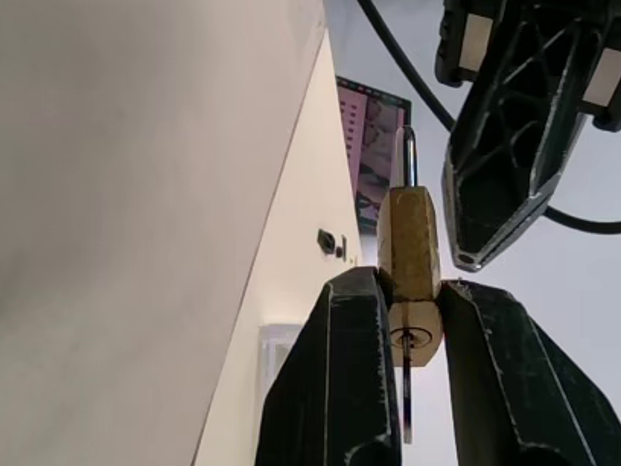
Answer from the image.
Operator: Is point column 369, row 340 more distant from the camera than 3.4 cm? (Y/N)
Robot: Y
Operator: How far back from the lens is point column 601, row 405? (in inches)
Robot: 2.6
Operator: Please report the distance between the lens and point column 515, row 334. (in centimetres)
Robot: 7.5
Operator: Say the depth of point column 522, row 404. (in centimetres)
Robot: 6.3
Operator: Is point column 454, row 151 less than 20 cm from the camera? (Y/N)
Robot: Y
